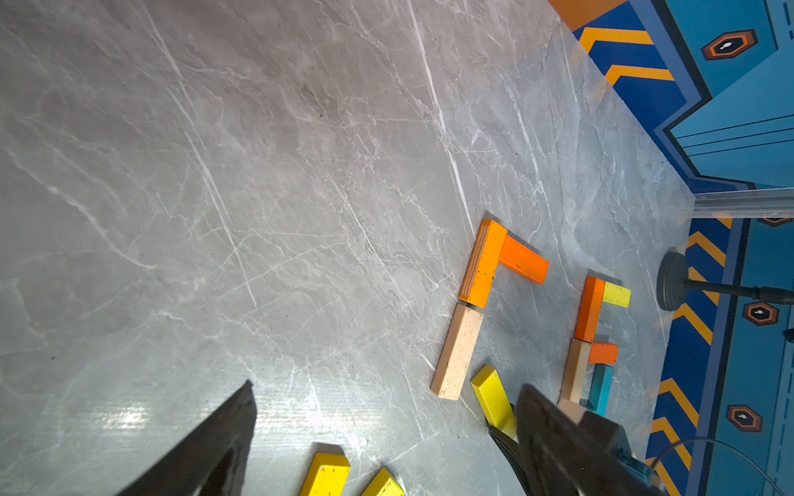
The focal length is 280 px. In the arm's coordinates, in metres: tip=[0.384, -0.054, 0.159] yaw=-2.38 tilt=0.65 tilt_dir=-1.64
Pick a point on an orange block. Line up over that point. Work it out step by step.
Orange block: pixel (594, 286)
Going straight down, the gripper lands at: (299, 305)
Error right in the image ≈ 0.422 m
Error up in the image ≈ -0.027 m, ignoring height (the point only appears above the landing spot because of the viewpoint)
Image right, in the arm's axes = (cos(yaw), sin(yaw)) = (cos(-2.38), sin(-2.38)) = (-0.724, -0.690)
Image up, in the arm's axes = (-sin(yaw), cos(yaw)) = (0.690, -0.724)
Move = error right × image right + error up × image up = 0.422 × (-0.724, -0.690) + (-0.027) × (0.690, -0.724) = (-0.324, -0.272) m
Goal = tip + move = (0.384, -0.054) + (-0.324, -0.272) = (0.060, -0.326) m
Length of the move = √((-0.324)² + (-0.272)²) = 0.423 m
Already lined up (within 0.02 m)? 0.423 ≥ 0.02, so no
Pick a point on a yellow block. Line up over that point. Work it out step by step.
Yellow block: pixel (486, 383)
Going straight down, the gripper lands at: (299, 305)
Error right in the image ≈ 0.198 m
Error up in the image ≈ -0.108 m
Image right, in the arm's axes = (cos(yaw), sin(yaw)) = (cos(-2.38), sin(-2.38)) = (-0.724, -0.690)
Image up, in the arm's axes = (-sin(yaw), cos(yaw)) = (0.690, -0.724)
Move = error right × image right + error up × image up = 0.198 × (-0.724, -0.690) + (-0.108) × (0.690, -0.724) = (-0.218, -0.058) m
Goal = tip + move = (0.384, -0.054) + (-0.218, -0.058) = (0.166, -0.112) m
Length of the move = √((-0.218)² + (-0.058)²) = 0.226 m
Already lined up (within 0.02 m)? 0.226 ≥ 0.02, so no
